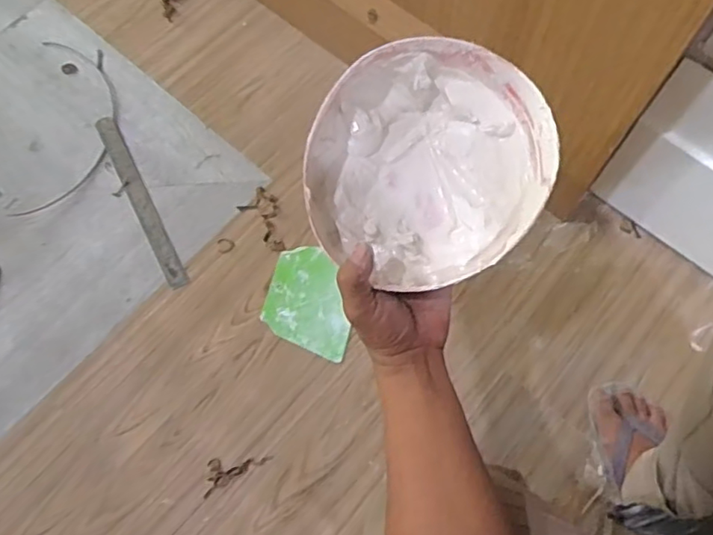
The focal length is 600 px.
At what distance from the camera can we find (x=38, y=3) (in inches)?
41.41

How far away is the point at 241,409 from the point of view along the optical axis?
2.683 ft

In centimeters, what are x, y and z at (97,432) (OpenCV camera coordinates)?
(-35.6, 22.6, 82.2)

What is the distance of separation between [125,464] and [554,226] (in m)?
0.700

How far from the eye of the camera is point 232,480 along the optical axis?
0.781 metres

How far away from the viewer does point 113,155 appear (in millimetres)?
951

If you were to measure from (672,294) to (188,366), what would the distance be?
69.9cm

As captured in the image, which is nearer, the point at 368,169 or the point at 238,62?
the point at 368,169

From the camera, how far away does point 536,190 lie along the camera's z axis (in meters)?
0.501

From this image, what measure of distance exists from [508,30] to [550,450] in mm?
550

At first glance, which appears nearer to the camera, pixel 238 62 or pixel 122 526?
pixel 122 526

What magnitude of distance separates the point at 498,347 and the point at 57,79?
82.6 centimetres

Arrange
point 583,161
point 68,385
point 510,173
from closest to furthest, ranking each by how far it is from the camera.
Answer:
point 510,173, point 583,161, point 68,385

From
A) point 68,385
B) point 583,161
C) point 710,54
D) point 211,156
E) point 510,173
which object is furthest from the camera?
point 211,156

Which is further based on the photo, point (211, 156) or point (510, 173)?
point (211, 156)

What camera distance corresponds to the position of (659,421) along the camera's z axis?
0.774m

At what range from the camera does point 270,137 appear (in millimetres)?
954

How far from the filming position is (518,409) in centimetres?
80.1

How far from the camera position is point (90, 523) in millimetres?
787

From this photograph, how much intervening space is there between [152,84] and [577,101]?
0.679 metres

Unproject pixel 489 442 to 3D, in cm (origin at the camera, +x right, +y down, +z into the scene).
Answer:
(17.6, 23.1, 78.9)

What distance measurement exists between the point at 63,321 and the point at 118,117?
34.2 centimetres

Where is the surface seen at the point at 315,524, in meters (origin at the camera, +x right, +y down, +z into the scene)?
(-0.052, 0.330, 0.767)
